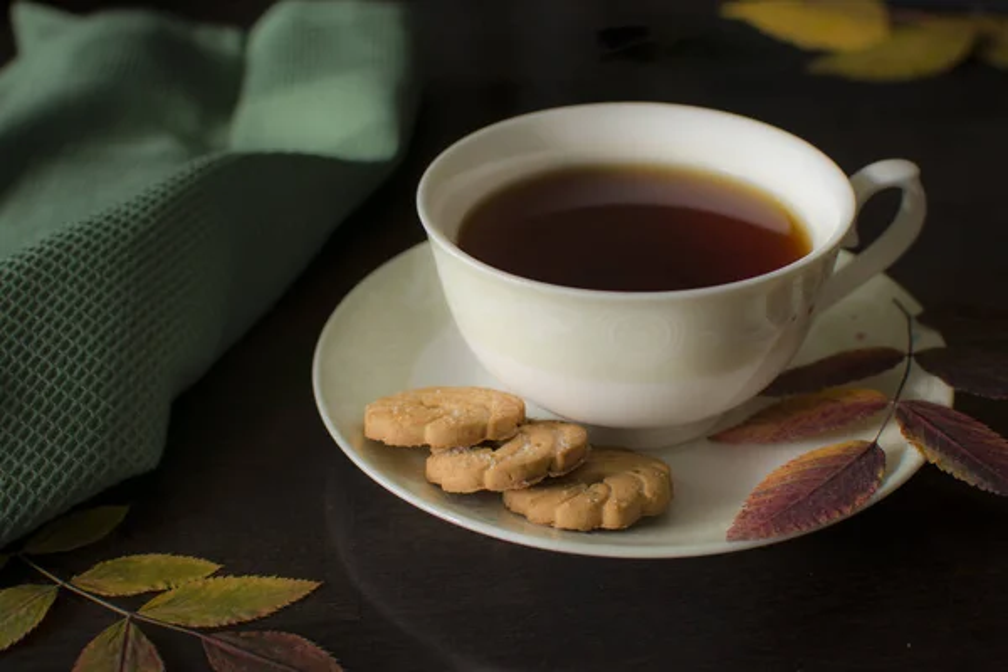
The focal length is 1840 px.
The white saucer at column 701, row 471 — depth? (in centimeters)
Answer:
41.7 cm
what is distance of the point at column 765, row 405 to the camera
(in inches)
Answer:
17.4 in
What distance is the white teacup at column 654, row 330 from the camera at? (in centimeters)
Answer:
39.6 cm
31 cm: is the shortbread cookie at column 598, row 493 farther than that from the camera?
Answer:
yes
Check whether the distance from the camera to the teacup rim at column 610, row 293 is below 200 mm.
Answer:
no
